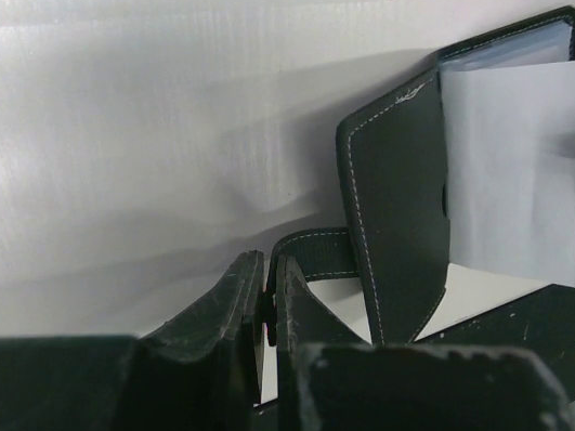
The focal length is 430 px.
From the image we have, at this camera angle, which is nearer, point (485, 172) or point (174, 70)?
point (174, 70)

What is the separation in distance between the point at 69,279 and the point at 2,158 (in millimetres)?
46

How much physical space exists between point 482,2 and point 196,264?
15.7 cm

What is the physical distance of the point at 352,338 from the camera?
79mm

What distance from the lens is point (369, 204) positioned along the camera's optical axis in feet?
0.470

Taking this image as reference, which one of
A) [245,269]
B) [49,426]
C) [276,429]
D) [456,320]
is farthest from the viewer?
[456,320]

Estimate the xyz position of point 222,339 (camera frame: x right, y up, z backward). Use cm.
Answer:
(-1.2, -2.2, -7.5)

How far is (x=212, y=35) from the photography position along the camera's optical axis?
137mm

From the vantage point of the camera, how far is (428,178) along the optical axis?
168mm

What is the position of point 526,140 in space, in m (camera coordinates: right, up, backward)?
(0.088, 0.028, -0.158)

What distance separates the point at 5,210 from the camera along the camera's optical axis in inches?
5.16

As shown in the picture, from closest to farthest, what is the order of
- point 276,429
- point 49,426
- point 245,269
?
point 49,426
point 276,429
point 245,269

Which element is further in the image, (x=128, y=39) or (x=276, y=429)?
(x=128, y=39)

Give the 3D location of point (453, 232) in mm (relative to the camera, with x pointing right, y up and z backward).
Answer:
(73, -7, -190)

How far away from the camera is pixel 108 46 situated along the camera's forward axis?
12.6 cm

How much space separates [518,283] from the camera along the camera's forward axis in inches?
10.06

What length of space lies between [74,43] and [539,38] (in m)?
0.180

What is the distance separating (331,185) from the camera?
17.6 centimetres

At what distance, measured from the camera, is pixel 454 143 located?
173 millimetres

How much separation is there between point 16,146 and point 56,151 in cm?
1.1

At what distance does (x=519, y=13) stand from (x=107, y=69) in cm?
17.0

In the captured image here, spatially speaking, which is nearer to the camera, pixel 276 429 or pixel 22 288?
pixel 276 429

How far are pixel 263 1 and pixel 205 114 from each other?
0.137 feet
